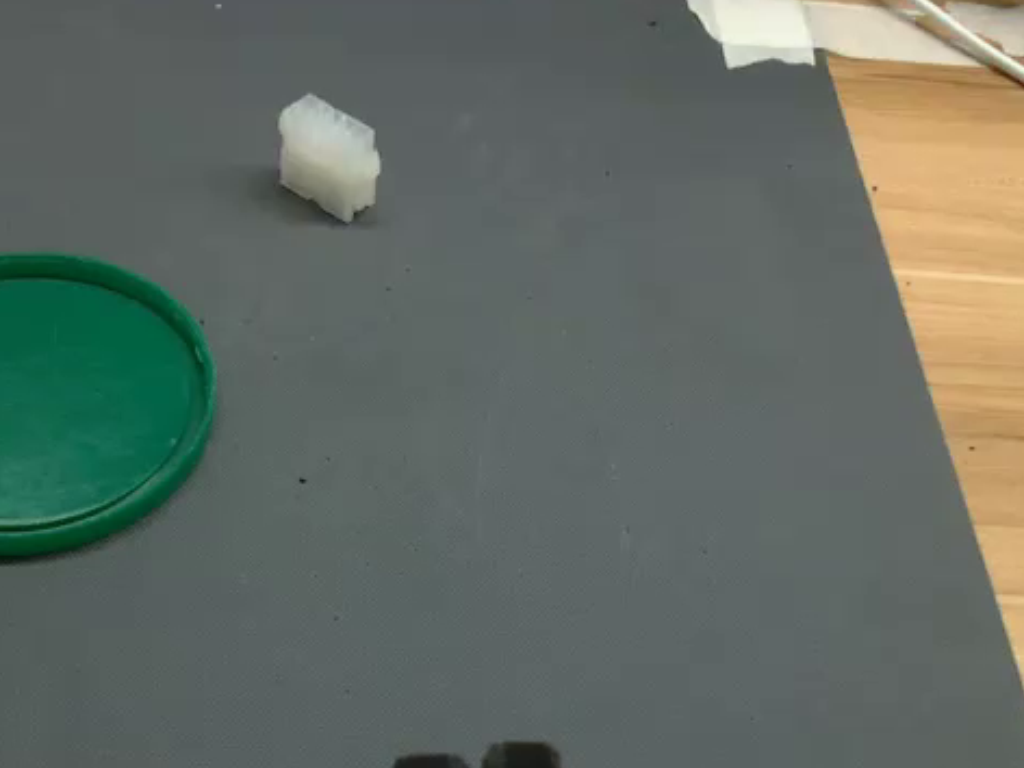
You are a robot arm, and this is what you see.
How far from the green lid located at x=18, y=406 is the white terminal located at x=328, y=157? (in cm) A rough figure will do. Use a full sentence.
The direct distance between the white terminal located at x=328, y=157 and the green lid located at x=18, y=406 works out to 10 centimeters.
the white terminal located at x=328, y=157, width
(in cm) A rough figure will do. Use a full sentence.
The width of the white terminal located at x=328, y=157 is 3 centimeters.
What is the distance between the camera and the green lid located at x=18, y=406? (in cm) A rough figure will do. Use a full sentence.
Along the camera's viewing axis, the green lid located at x=18, y=406 is 30 centimeters out.
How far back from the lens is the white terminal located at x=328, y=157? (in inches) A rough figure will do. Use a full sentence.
From the viewpoint of this photo, the white terminal located at x=328, y=157 is 14 inches away.
